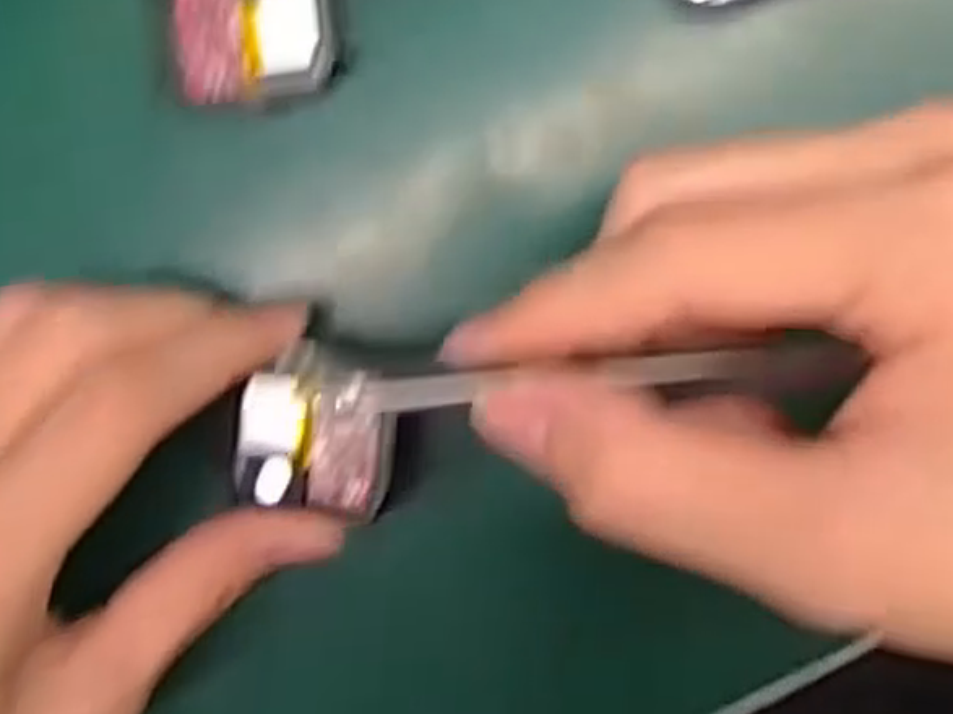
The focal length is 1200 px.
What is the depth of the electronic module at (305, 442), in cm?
27.5
